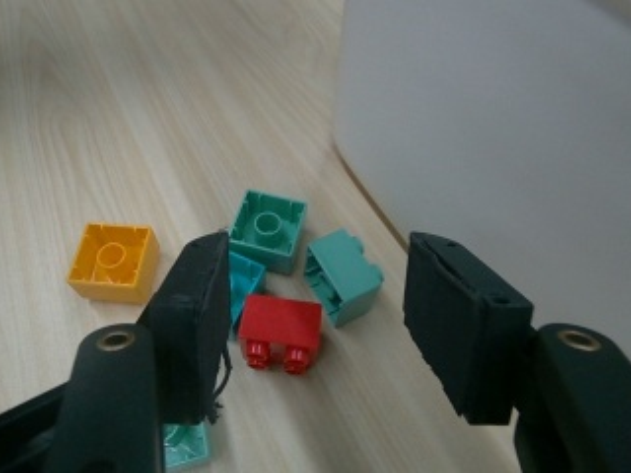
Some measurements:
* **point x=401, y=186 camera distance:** 0.198 metres
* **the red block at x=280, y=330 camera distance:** 0.167 metres
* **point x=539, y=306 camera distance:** 0.152 metres
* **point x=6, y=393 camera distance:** 0.173 metres
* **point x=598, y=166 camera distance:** 0.110 metres
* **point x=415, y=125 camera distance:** 0.169 metres
